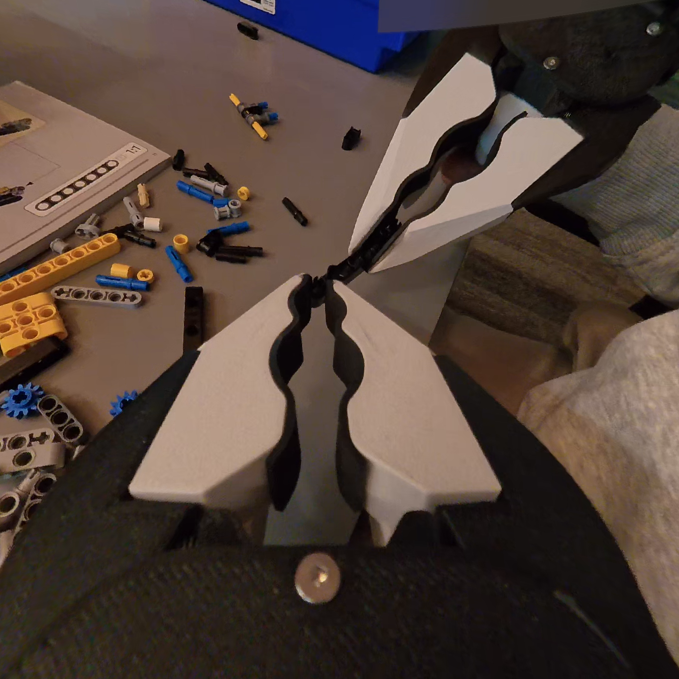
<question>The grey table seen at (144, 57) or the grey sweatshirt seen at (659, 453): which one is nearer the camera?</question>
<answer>the grey sweatshirt</answer>
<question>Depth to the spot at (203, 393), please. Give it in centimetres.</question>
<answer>8.3 cm</answer>
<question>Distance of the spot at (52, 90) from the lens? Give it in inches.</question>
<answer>9.8 in</answer>
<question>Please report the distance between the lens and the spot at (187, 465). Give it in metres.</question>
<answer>0.069 m</answer>
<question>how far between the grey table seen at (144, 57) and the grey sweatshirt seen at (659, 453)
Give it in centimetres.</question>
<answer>40.9 cm</answer>
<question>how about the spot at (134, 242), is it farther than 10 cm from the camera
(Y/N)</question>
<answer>Y</answer>
